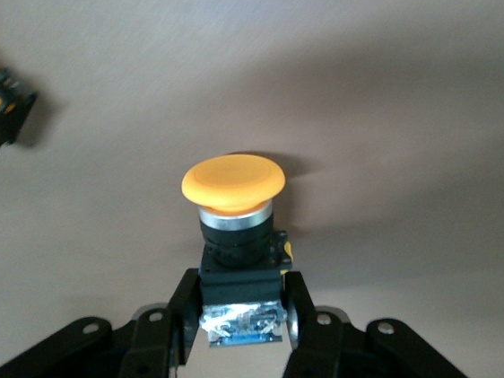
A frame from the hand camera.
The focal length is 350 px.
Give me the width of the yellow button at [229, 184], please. Something like 0.04 meters.
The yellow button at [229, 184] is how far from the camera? 0.13 meters.
